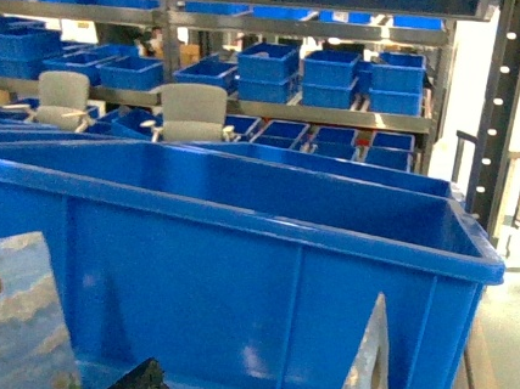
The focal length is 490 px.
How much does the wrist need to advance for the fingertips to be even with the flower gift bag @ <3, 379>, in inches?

5

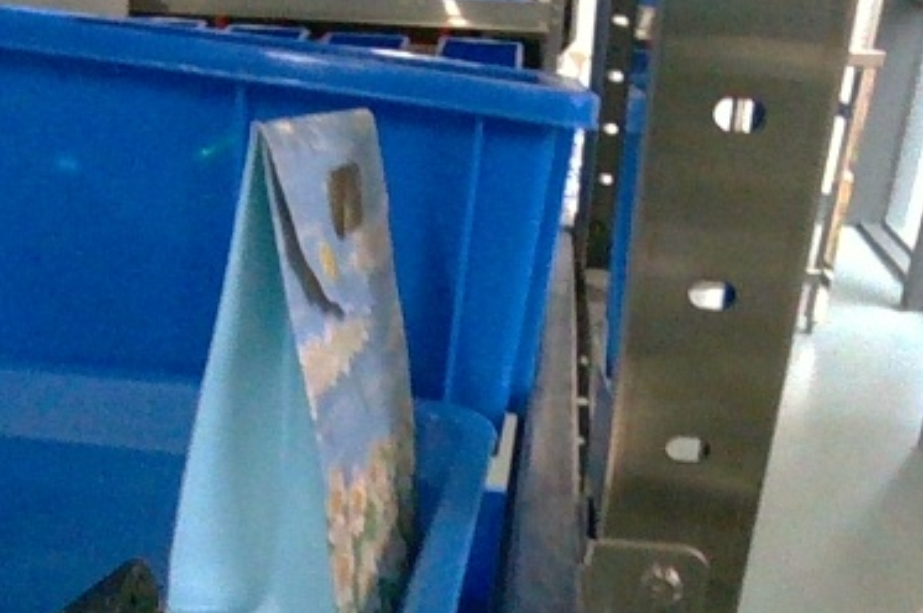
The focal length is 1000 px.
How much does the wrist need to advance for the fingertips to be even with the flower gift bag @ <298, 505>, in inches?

5

